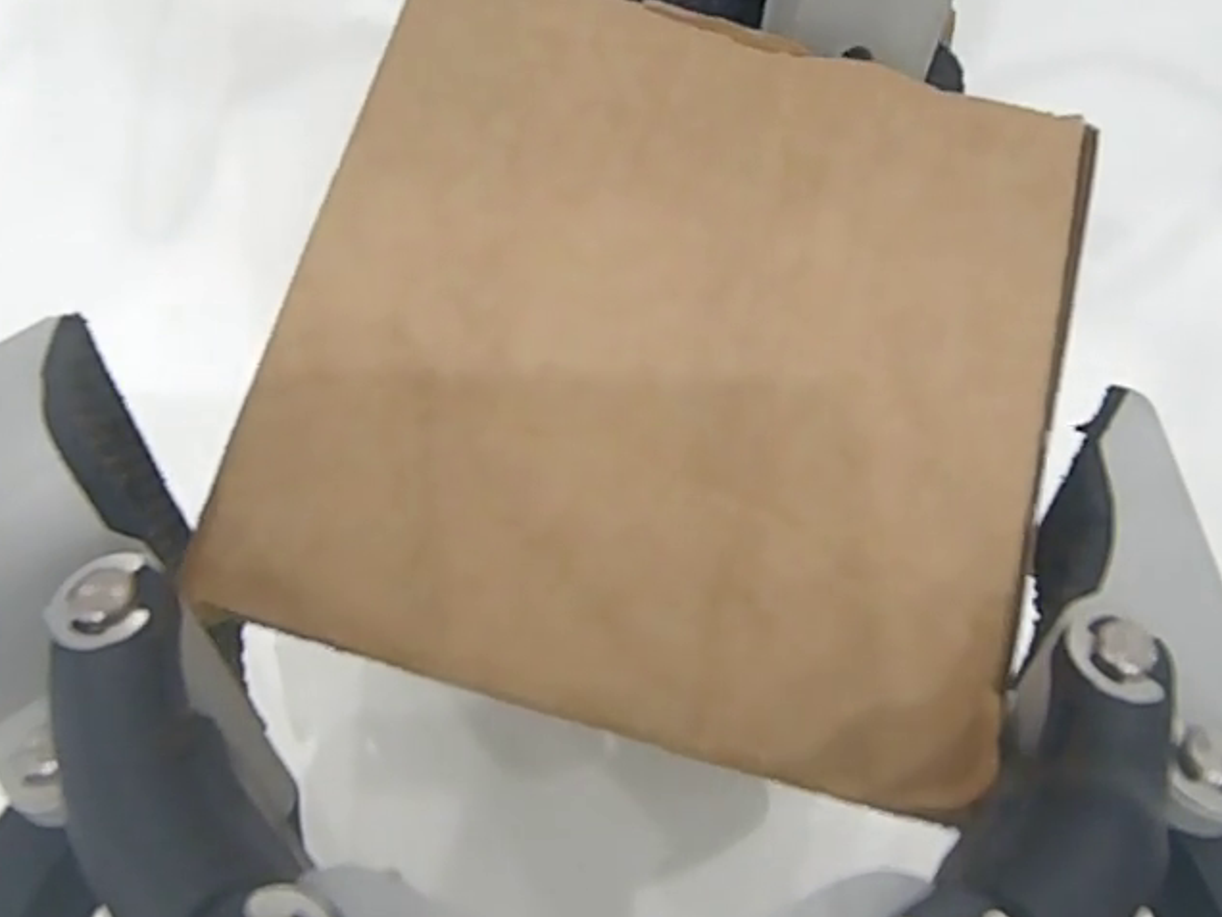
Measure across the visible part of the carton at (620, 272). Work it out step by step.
Physical size ≈ 8.8 cm
Opposite edges: (328, 188), (1055, 398)
Apparent size = √((1055 − 328)² + (398 − 188)²) = 757 px
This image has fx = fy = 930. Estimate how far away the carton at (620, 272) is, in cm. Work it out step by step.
Distance from the camera = focal length × physical size ÷ apparent size = 930 × 8.8 ÷ 757 = 10.8 cm
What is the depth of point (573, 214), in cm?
10.7
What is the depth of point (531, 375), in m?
0.102
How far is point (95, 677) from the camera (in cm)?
6.9
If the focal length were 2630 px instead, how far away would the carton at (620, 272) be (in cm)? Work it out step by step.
Distance from the camera = focal length × physical size ÷ apparent size = 2630 × 8.8 ÷ 757 = 30.6 cm
